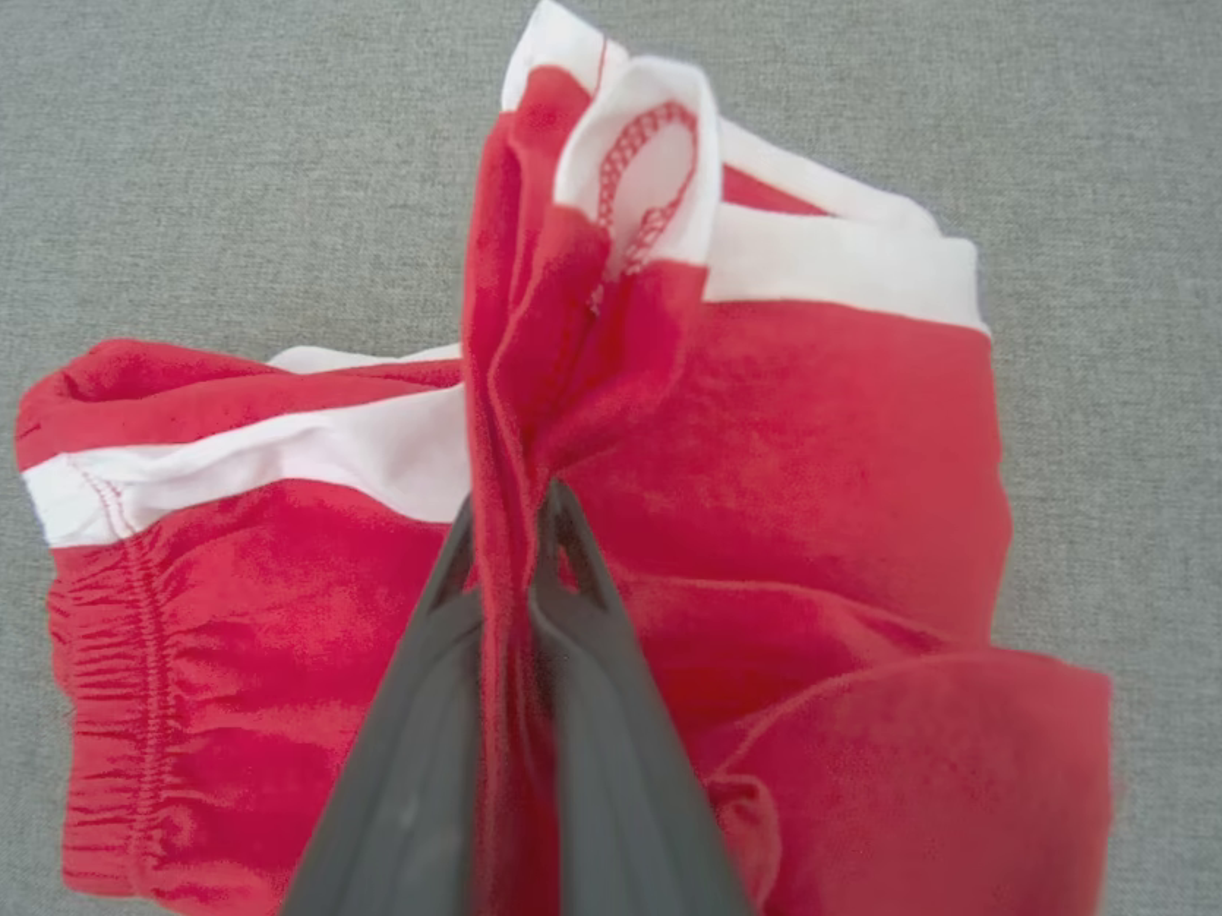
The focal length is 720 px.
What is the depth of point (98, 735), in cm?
14.1
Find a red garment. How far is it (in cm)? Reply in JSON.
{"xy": [725, 363], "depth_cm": 14.4}
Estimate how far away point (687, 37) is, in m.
0.197
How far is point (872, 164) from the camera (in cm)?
18.0
